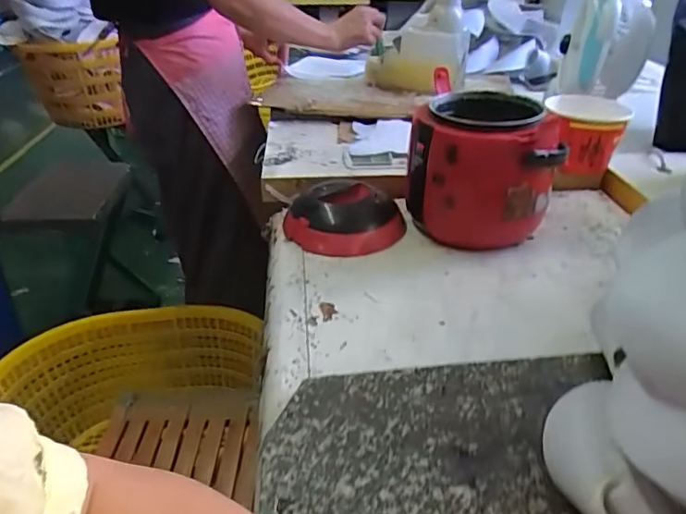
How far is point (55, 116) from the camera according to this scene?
167.2cm

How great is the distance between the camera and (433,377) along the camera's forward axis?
468mm

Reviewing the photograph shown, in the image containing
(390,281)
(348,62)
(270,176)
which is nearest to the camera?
(390,281)

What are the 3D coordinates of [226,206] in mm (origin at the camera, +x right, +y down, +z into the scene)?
(-255, -110, 1149)

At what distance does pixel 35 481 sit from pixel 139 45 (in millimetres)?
890

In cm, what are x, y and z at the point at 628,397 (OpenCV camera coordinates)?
(19.1, 9.4, 35.4)

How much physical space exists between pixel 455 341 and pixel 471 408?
0.11 meters

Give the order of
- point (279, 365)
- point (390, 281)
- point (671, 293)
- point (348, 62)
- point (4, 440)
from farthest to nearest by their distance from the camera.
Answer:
point (348, 62)
point (390, 281)
point (279, 365)
point (671, 293)
point (4, 440)

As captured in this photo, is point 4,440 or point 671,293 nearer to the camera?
point 4,440

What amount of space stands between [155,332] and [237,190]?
0.42 m

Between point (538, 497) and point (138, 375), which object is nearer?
point (538, 497)

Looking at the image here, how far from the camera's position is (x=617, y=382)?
0.37 m

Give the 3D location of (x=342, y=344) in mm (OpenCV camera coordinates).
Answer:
(0, 89, 537)

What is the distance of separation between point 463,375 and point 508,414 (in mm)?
52

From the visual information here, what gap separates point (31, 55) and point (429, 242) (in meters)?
1.48

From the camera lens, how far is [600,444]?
0.35 m

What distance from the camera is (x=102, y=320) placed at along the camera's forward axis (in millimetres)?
1211

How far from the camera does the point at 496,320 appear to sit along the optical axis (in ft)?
1.83

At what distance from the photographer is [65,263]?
1.68 m

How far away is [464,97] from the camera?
2.224 ft

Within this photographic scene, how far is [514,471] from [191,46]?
87.5cm

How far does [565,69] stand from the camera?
979 millimetres
